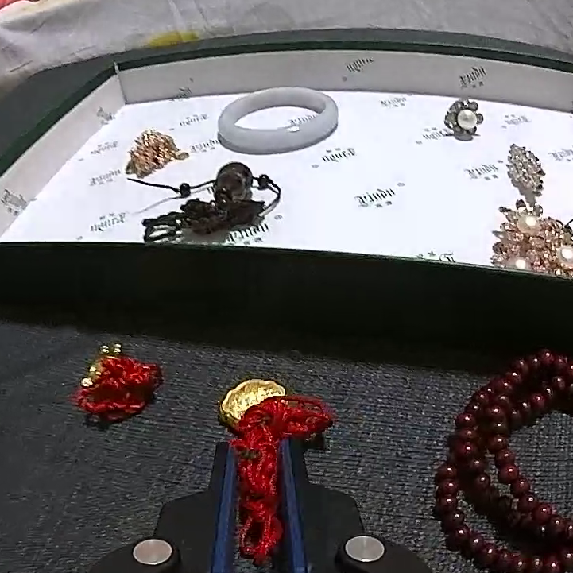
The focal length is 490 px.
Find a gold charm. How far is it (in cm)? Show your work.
Position in the image: (247, 401)
Edge pixels: (219, 416), (274, 381)
Size in pixels = √((274 − 219)² + (416 − 381)²) = 65 px
Real size ≈ 2.0 cm
Distance from the camera = focal length × real size ÷ size in pixels = 490 × 2.0 ÷ 65 = 15.1 cm
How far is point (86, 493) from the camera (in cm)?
13.6
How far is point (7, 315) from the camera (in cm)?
19.3
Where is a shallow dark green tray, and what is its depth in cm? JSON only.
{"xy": [331, 288], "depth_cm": 14.1}
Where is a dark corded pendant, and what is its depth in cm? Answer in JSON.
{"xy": [211, 209], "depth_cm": 19.4}
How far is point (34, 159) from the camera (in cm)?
25.3
